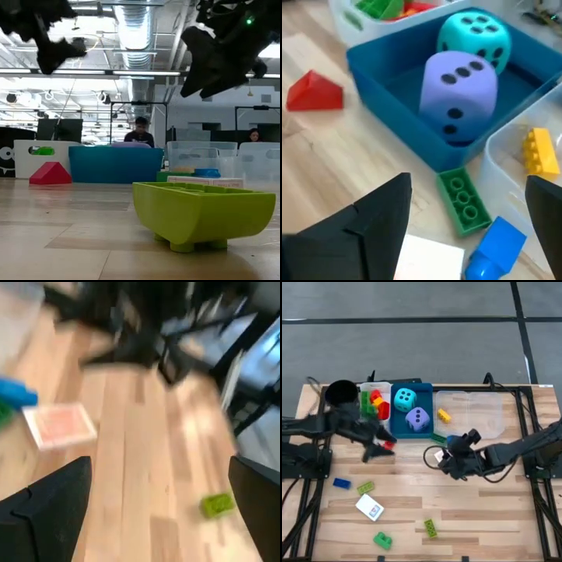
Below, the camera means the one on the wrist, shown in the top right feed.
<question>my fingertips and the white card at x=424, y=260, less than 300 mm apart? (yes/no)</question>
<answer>yes</answer>
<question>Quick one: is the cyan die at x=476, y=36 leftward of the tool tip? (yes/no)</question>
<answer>no</answer>
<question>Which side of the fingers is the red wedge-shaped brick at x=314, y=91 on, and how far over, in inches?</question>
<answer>6.4 in left</answer>
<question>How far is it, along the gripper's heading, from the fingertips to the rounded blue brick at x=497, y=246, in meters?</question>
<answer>0.074 m</answer>
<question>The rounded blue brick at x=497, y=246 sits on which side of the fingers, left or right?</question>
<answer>right</answer>
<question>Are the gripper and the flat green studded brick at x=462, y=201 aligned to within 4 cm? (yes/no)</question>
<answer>no</answer>
